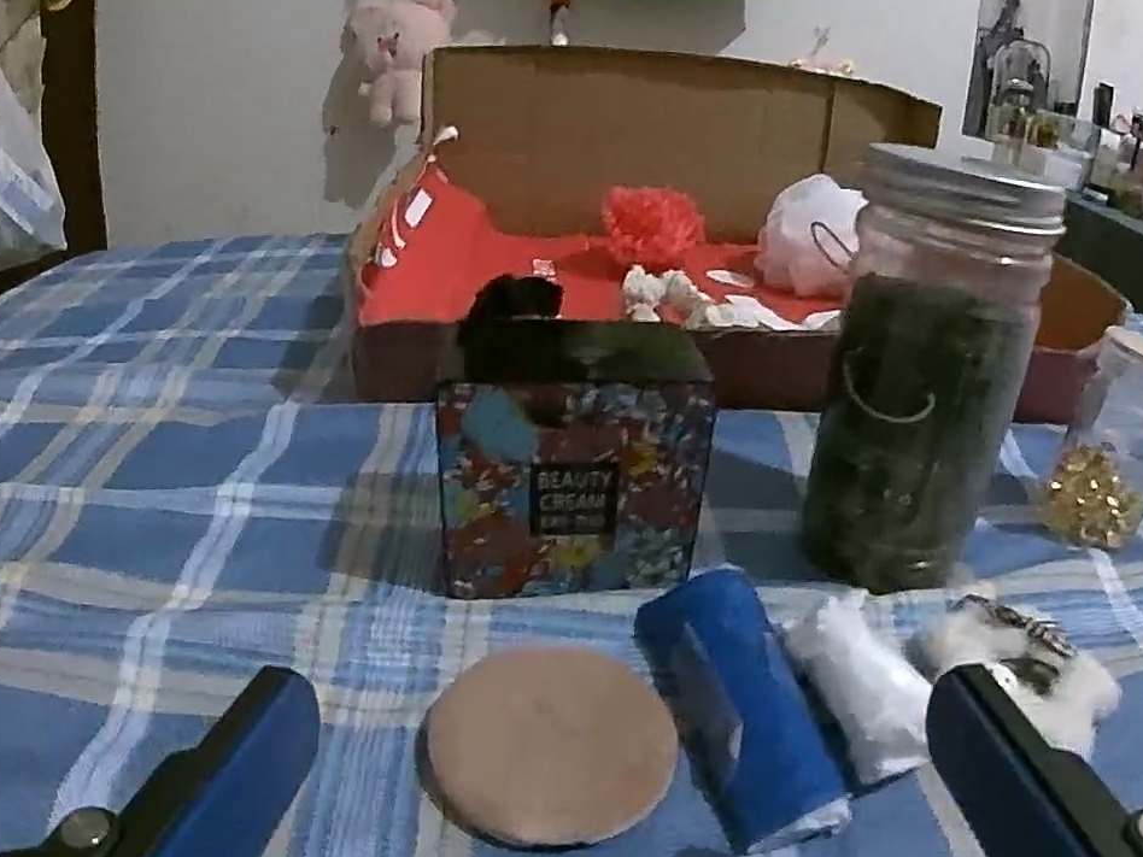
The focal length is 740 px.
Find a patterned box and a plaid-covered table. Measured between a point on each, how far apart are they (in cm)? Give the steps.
Patterned box: pixel (576, 458), depth ≈ 18.3 cm
Plaid-covered table: pixel (13, 469), depth ≈ 22.2 cm
Gap in the image plane ≈ 23.2 cm
Depth gap = 22.2 - 18.3 = 3.9 cm
Straight-line distance = √(gap in the image plane² + depth gap²) = √(23.2² + 3.9²) = 23.5 cm
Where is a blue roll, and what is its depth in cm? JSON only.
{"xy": [744, 722], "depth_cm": 15.5}
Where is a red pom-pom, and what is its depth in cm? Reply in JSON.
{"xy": [656, 217], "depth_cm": 41.5}
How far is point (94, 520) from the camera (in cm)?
20.4
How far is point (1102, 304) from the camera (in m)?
0.31
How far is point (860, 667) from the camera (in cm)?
16.0
